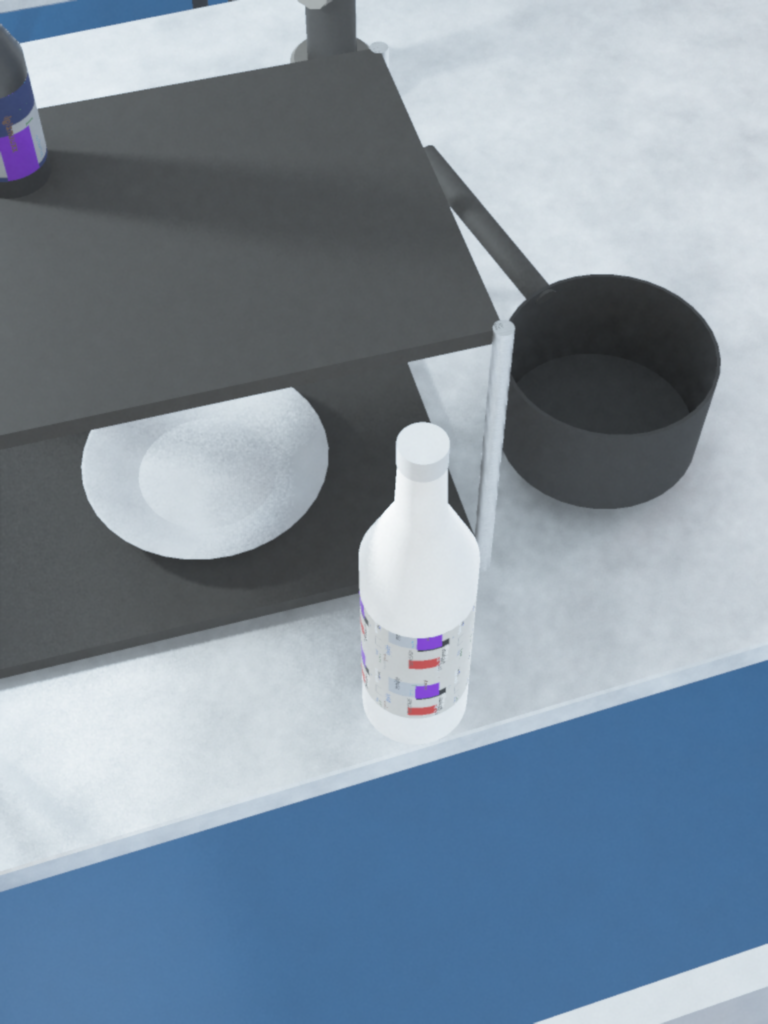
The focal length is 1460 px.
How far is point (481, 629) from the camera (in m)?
1.102
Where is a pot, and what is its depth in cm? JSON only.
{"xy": [596, 374], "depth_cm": 124.3}
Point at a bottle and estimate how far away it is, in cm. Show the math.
Position in the image: (418, 599)
Edges: (360, 584), (477, 584)
Size in the image = 477 - 360 = 117 px
Physical size ≈ 7.3 cm
Depth = focal length × physical size / size in the image = 1460 × 7.3 / 117 = 91.1 cm
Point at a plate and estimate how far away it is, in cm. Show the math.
Position in the image: (208, 475)
Edges: (93, 507), (327, 457)
Size in the image = √((327 - 93)² + (507 - 457)²) = 239 px
Physical size ≈ 18.5 cm
Depth = focal length × physical size / size in the image = 1460 × 18.5 / 239 = 113.0 cm
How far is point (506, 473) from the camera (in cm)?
118.7
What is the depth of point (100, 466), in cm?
115.3
